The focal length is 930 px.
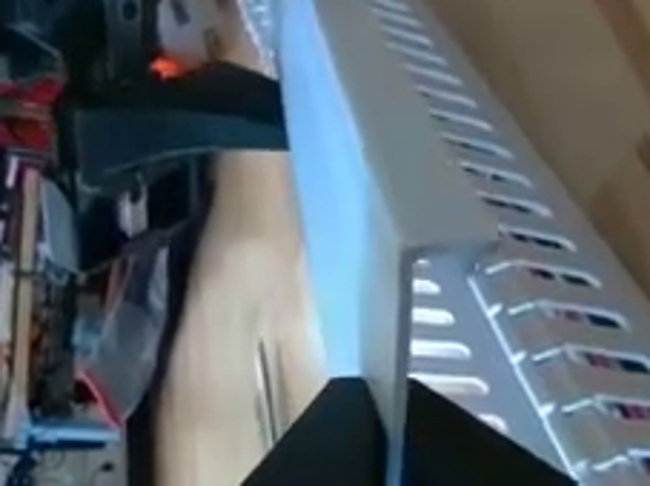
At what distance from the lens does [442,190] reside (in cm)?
10.2

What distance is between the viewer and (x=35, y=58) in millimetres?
264

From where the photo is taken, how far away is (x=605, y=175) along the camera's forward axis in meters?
0.242

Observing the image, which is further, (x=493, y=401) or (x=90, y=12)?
(x=90, y=12)

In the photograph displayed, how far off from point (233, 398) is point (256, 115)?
0.295 m

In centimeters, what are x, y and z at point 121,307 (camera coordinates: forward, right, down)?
(69.6, -15.4, 4.9)

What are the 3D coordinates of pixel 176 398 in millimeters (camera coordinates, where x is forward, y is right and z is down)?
(631, -102, 107)

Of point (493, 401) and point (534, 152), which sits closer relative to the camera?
point (493, 401)

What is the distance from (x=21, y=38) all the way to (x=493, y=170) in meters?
0.136

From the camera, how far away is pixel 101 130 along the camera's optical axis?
0.837ft

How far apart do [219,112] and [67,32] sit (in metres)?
0.050

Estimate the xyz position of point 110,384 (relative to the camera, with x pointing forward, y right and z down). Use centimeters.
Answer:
(67.8, -15.9, 10.5)

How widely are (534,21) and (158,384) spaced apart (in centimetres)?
47.3

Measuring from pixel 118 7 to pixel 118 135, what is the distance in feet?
0.122

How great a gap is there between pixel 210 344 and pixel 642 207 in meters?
0.383

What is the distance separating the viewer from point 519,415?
0.171 meters

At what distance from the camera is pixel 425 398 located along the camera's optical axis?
0.096m

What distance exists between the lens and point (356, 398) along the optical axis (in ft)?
0.314

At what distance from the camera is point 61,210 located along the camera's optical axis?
280 mm

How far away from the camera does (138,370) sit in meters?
0.668
